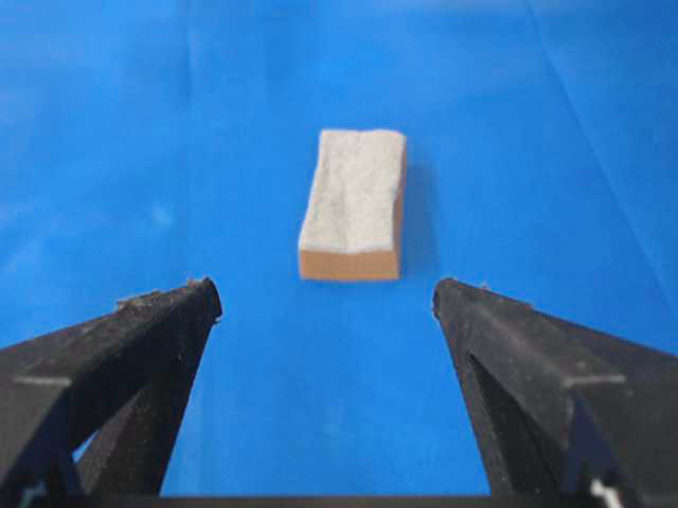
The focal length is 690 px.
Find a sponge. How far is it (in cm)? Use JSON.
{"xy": [352, 202], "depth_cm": 41.3}
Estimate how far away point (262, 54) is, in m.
0.565
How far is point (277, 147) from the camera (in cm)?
49.1
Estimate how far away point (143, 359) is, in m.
0.113
